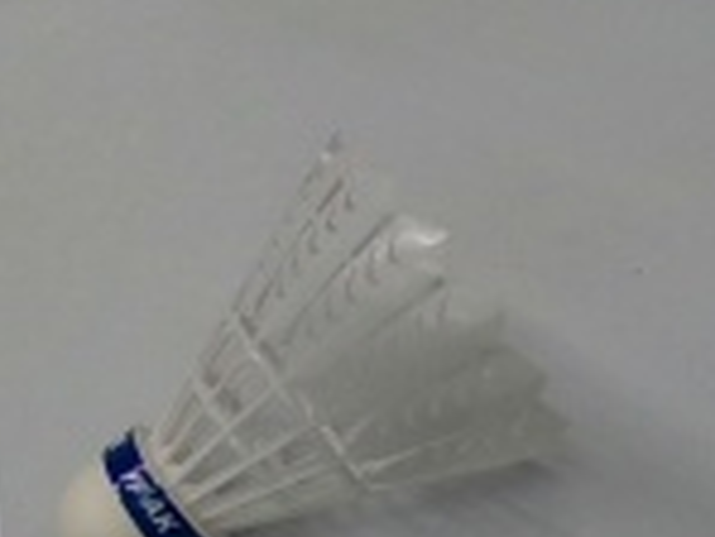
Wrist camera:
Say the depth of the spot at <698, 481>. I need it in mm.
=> The depth is 172 millimeters.
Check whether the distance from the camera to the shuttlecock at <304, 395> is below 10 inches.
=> Yes.
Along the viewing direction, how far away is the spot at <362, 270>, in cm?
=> 15.2 centimeters or so.
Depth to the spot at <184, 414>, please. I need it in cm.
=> Somewhere near 16.7 centimeters.
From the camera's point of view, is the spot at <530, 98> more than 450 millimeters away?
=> No.
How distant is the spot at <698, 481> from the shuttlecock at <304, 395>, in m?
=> Best guess: 0.069 meters.
